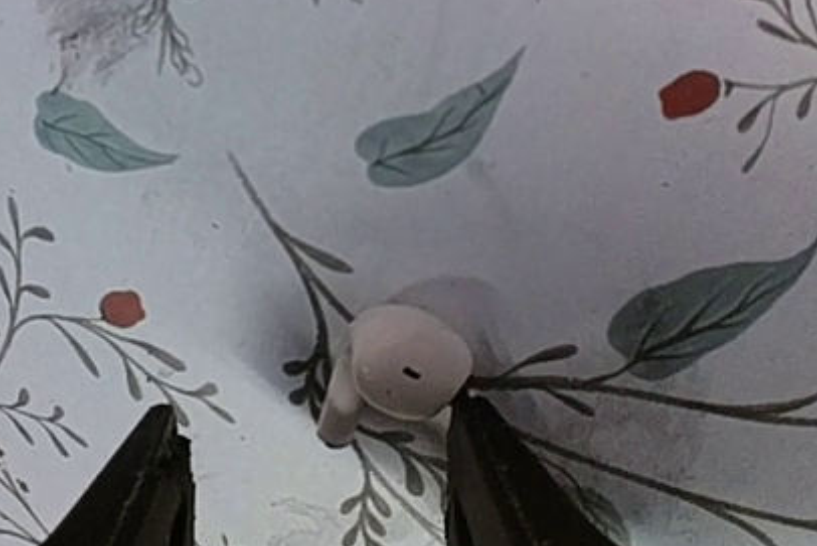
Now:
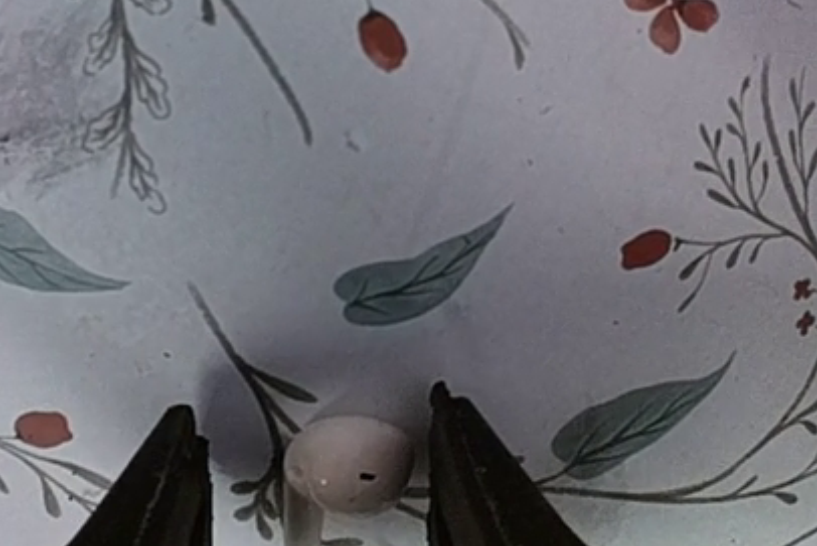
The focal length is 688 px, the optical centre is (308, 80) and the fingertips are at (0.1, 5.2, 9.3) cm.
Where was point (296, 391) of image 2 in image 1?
[332, 261]
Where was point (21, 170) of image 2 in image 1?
[88, 62]
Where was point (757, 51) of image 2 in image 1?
out of view
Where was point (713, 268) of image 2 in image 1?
[779, 119]
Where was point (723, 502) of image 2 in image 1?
out of view
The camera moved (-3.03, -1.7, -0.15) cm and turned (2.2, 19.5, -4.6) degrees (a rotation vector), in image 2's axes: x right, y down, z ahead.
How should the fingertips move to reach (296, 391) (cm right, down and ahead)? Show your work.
Same point in image 1: (332, 261)
Lens distortion: noticeable, but triangulation still works here
With the camera's turn undone = (332, 261) rotated by (-2.2, -19.5, 4.6) degrees = (73, 292)
Parallax in x = 73 − 296 = -223 px
Pixels from centre = 73 − 308 = -235 px
Depth = (focal length × move right − pixels from centre × move ahead) ÷ parallax = (688 × (-3.03) − (-235) × (-0.15)) ÷ (-223) = (-2084.64 − 35.25) ÷ (-223) = -2119.89 ÷ (-223) = 9.5 cm
Right of the camera ≈ -0.2 cm
Down from the camera ≈ 4.6 cm
From the fingertips = (right, down, depth) − fingertips = (-0.2, 4.6, 9.5) − (0.1, 5.2, 9.3) = (-0.3, -0.6, 0.2) cm
Between the fingers? yes
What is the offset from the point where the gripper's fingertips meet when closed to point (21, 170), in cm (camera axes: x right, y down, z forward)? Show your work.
Same point in image 1: (88, 62)
Lens distortion: noticeable, but triangulation still works here
With the camera's turn undone = (88, 62) rotated by (-2.2, -19.5, 4.6) degrees = (-213, 56)
Parallax in x = -213 − 21 = -234 px
Pixels from centre = -213 − 308 = -521 px
Depth = (focal length × move right − pixels from centre × move ahead) ÷ parallax = (688 × (-3.03) − (-521) × (-0.15)) ÷ (-234) = (-2084.64 − 78.15) ÷ (-234) = -2162.79 ÷ (-234) = 9.2 cm
Right of the camera ≈ -4.1 cm
Down from the camera ≈ 1.3 cm
From the fingertips = (right, down, depth) − fingertips = (-4.1, 1.3, 9.2) − (0.1, 5.2, 9.3) = (-4.2, -3.9, -0.1) cm
Between the fingers? no
